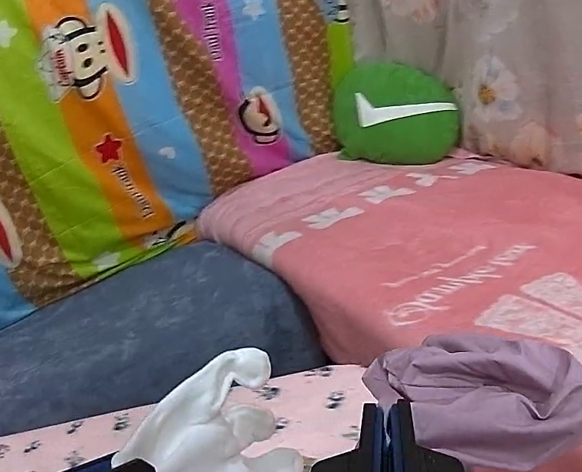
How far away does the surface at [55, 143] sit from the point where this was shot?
Its depth is about 90.5 cm.
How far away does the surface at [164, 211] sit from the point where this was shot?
Its depth is about 111.6 cm.
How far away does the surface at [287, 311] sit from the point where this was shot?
Its depth is about 87.4 cm.
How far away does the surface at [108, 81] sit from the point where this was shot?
Its depth is about 93.2 cm.
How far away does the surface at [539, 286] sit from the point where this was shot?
Its depth is about 58.2 cm.
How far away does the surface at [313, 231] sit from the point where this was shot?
Its depth is about 90.5 cm.
